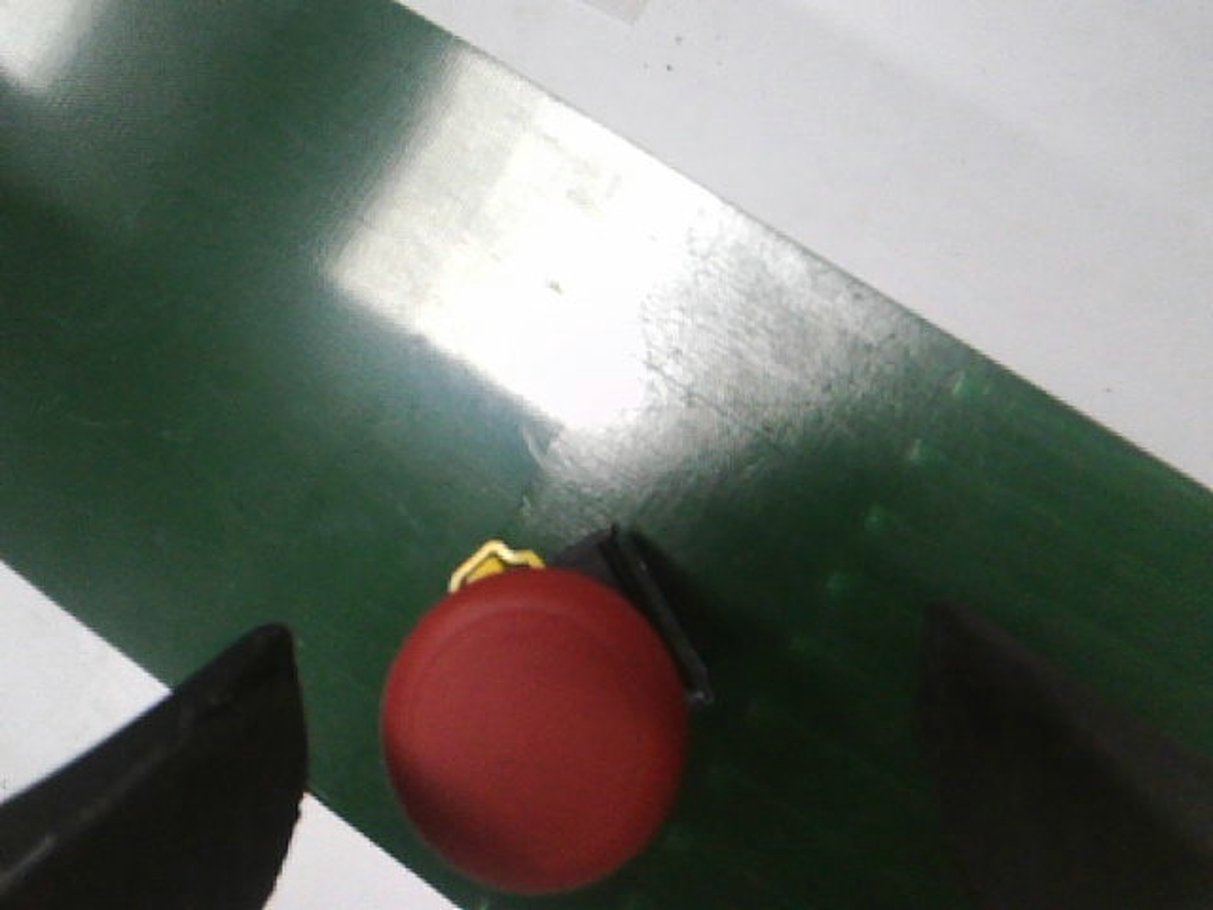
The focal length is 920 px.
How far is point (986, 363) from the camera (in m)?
0.163
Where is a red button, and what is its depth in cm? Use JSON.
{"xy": [537, 706], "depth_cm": 10.3}
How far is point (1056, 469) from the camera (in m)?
0.162
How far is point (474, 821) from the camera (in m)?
0.102
